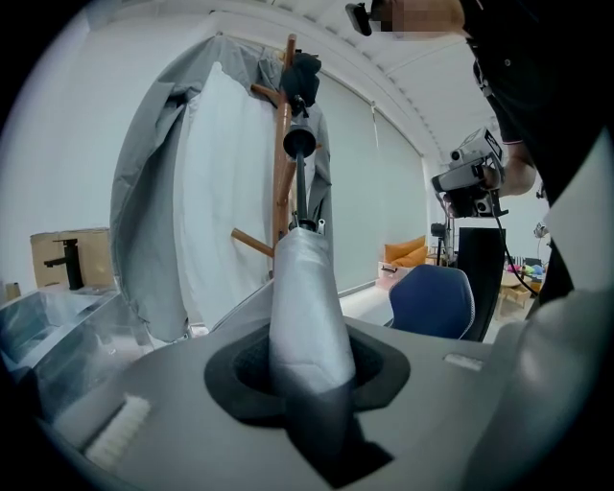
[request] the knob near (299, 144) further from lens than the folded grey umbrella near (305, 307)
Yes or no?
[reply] Yes
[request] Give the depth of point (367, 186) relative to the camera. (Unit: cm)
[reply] 123.7 cm
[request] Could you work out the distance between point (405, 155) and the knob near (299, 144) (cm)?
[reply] 246.5 cm
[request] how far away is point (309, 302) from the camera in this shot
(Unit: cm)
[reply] 6.8 cm
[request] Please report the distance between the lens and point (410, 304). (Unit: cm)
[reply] 67.0 cm
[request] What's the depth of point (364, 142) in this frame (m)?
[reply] 1.198 m
